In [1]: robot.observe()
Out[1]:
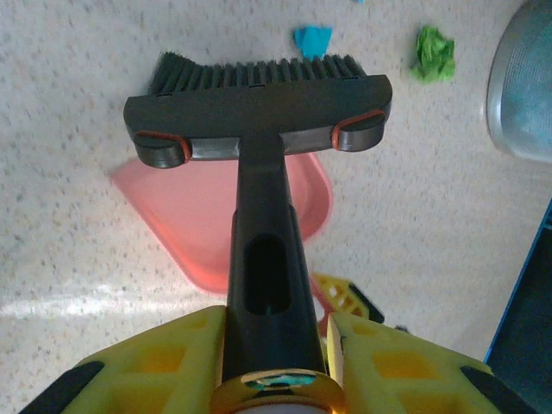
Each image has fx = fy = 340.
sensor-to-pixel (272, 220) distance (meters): 0.106
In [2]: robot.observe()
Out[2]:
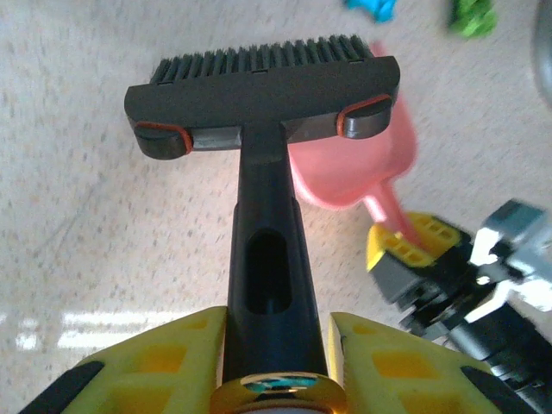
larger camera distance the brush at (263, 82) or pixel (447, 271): pixel (447, 271)
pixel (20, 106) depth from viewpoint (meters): 0.218
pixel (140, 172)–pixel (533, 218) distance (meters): 0.273
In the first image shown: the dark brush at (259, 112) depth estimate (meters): 0.150
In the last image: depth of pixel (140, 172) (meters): 0.254
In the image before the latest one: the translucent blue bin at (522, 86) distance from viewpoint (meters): 0.400
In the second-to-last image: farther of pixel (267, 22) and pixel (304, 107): pixel (267, 22)
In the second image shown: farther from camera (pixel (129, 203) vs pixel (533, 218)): pixel (129, 203)
